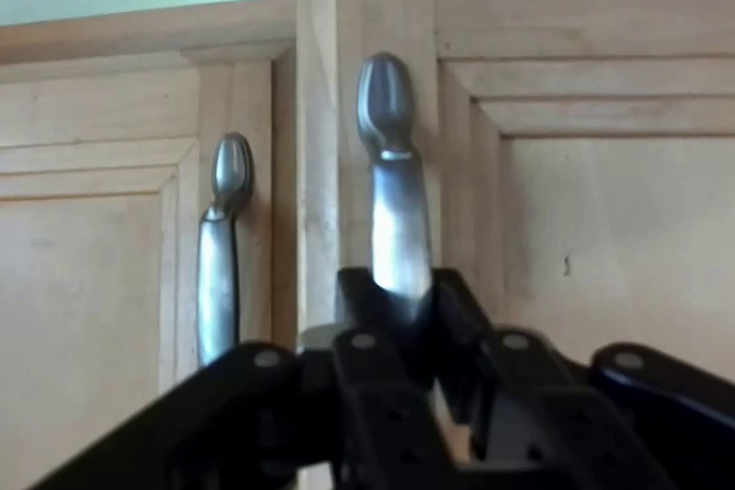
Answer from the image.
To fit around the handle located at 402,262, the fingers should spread 0.5 in.
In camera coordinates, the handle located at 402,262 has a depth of 6.4 in.
